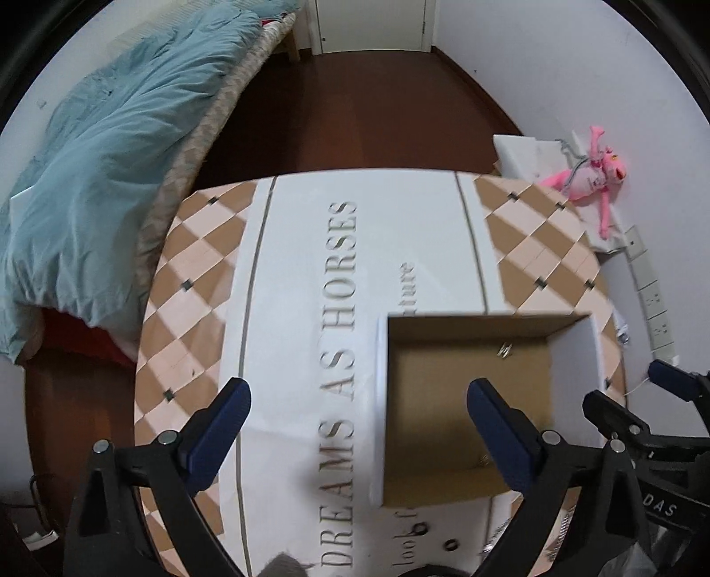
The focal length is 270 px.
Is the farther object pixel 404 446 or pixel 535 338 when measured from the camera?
pixel 535 338

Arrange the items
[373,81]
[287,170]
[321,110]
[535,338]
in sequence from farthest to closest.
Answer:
1. [373,81]
2. [321,110]
3. [287,170]
4. [535,338]

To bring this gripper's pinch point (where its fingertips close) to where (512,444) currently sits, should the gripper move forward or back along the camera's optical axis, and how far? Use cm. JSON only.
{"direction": "back", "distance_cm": 6.2}

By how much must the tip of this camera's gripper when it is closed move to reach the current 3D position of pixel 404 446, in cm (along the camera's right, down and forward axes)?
(3.9, 8.3, 6.7)

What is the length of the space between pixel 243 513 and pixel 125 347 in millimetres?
304

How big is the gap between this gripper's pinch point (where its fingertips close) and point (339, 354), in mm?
100

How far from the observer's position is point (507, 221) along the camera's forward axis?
0.273 meters

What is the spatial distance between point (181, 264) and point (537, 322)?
1.187 ft

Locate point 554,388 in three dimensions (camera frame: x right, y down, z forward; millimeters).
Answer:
(188, 82, 199)

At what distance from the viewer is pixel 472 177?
0.979 feet

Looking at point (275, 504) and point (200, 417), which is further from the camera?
point (275, 504)

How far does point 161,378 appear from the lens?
22.2 cm

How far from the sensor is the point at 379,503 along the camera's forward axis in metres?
0.125

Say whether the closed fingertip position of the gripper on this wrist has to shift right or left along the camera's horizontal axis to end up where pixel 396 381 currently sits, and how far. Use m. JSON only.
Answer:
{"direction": "right", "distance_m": 0.033}

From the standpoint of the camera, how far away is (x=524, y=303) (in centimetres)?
23.8

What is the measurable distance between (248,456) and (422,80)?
1.854 m

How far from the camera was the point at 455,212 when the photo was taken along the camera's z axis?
0.278m

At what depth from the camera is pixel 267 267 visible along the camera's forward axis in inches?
10.27

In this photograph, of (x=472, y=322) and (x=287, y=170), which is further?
(x=287, y=170)

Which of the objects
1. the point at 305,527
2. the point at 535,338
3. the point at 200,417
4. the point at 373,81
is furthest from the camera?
the point at 373,81

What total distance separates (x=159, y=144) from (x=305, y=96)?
4.020 ft

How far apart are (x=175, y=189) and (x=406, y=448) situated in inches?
19.27

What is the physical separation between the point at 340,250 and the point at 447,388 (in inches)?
6.42

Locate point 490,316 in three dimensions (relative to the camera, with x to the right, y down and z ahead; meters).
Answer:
(0.089, 0.010, 0.167)

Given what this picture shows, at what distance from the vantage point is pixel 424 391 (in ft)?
0.700

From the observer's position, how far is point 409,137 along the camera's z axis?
97.3 cm

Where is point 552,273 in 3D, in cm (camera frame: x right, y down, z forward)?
(22.0, -3.1, 24.8)
